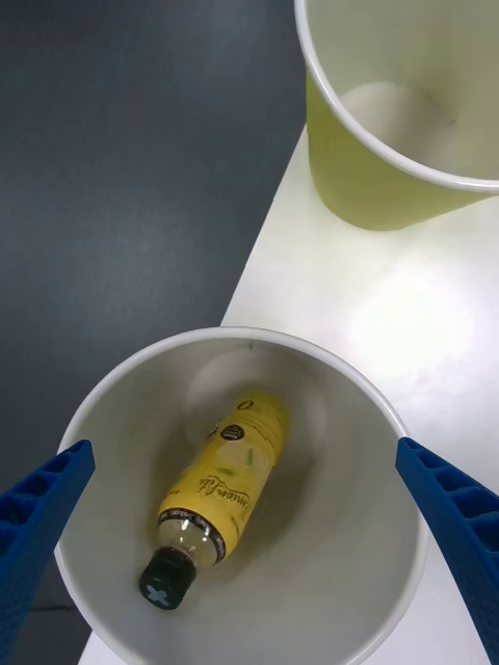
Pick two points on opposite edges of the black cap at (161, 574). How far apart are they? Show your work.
Real span ≈ 2.7 cm
Opposite edges: (147, 566), (187, 590)
Span in the image = sqrt((187 - 147)^2 + (590 - 566)^2) = 47 px
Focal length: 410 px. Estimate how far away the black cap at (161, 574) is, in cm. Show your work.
Distance from the camera = focal length * real span / span in the image = 410 * 2.7 / 47 = 23.6 cm
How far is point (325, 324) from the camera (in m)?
0.437
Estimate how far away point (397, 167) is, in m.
0.207
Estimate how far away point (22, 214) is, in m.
1.236
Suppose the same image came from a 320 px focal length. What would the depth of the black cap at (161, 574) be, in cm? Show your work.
Distance from the camera = focal length * real span / span in the image = 320 * 2.7 / 47 = 18.4 cm
